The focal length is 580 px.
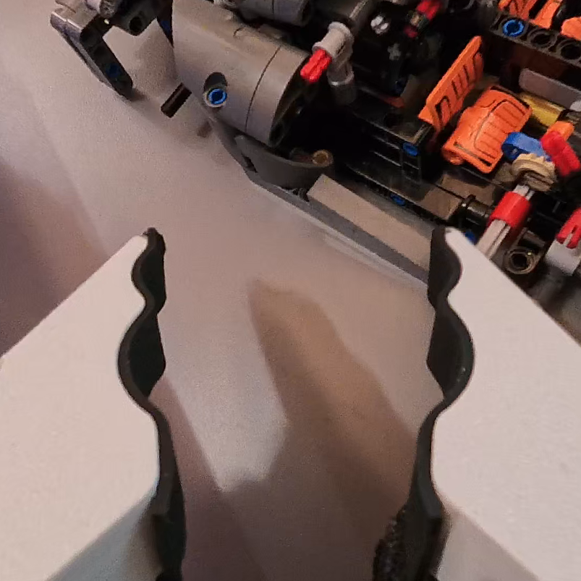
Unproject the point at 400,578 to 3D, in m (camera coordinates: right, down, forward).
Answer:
(0.027, 0.072, 0.145)

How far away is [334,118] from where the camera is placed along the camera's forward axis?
173mm

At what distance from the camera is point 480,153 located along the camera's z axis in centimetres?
16.0

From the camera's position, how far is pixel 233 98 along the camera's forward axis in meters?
0.156

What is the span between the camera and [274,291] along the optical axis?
0.593 feet

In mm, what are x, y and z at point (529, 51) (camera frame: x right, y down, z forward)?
(61, -61, 148)

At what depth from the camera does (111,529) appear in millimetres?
67

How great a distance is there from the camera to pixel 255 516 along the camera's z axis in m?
0.161

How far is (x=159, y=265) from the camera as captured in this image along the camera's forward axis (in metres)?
0.124

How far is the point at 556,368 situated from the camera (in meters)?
0.089

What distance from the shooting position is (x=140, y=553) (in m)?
0.070
